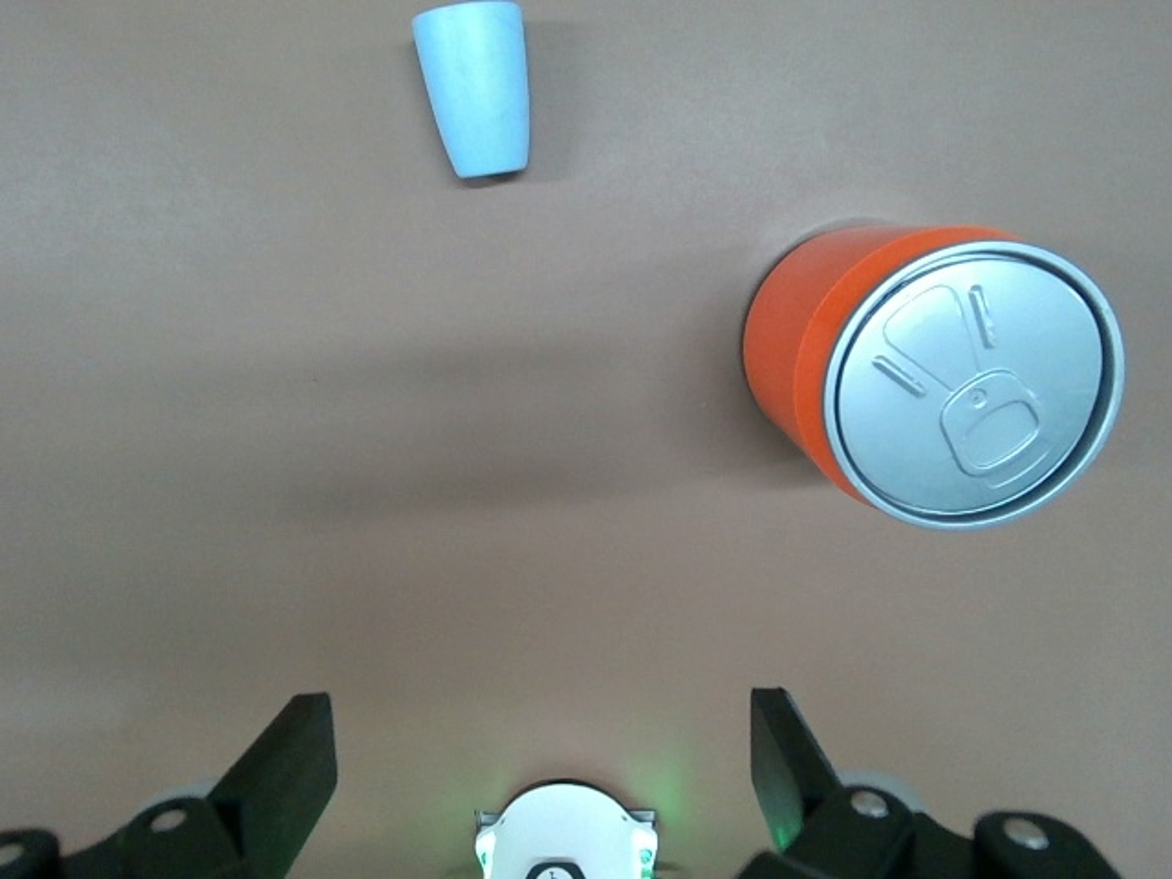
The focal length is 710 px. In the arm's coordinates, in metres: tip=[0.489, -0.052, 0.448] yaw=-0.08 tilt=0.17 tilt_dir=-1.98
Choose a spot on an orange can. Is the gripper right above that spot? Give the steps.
Orange can: pixel (942, 365)
Going straight down, the gripper lands at: (600, 367)
Offset right in the image ≈ 0.195 m
Offset up in the image ≈ 0.034 m
Image right, in the arm's axes = (cos(yaw), sin(yaw)) = (cos(-0.08), sin(-0.08)) = (0.997, -0.080)
Image up, in the arm's axes = (-sin(yaw), cos(yaw)) = (0.080, 0.997)
Move = offset right · image right + offset up · image up = 0.195 · (0.997, -0.080) + 0.034 · (0.080, 0.997) = (0.197, 0.018) m
Goal = tip + move = (0.489, -0.052) + (0.197, 0.018) = (0.686, -0.034) m
Length of the move = √(0.197² + 0.018²) = 0.198 m
Lined up (within 0.02 m)? 0.198 ≥ 0.02, so no
